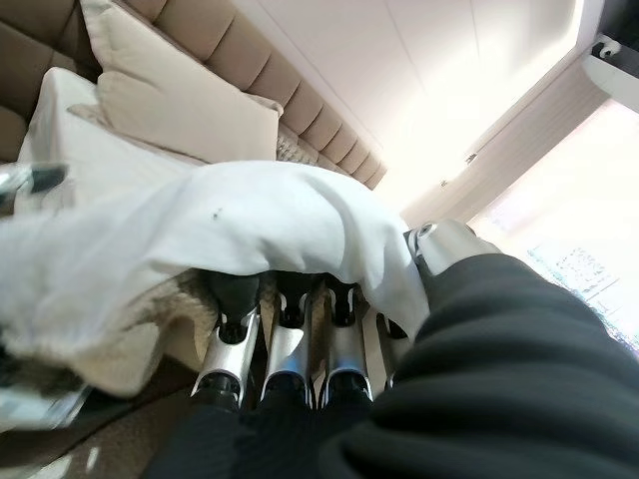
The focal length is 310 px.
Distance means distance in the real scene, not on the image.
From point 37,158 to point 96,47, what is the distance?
1.251ft

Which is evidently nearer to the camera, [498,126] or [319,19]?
[319,19]

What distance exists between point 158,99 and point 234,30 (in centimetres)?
46.9

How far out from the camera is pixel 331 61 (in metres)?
1.572

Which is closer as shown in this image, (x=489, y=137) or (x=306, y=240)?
(x=306, y=240)

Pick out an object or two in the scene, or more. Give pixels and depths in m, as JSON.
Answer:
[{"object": "cloth", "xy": [231, 225], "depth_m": 0.088}]

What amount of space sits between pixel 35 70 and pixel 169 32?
15.72 inches

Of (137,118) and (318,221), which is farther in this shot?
(137,118)

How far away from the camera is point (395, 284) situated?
0.096m

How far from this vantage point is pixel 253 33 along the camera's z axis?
116.4 cm

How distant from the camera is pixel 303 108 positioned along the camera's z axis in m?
1.502

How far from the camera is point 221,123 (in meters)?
1.023

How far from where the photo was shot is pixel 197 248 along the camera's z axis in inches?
3.45

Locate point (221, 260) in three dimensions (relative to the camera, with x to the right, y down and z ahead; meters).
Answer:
(-0.028, 0.005, 0.089)

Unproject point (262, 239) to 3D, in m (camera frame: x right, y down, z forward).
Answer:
(-0.016, -0.002, 0.089)

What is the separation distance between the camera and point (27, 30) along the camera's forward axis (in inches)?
31.19

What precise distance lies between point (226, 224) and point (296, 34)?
160.5cm

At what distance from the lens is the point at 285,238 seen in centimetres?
9.1
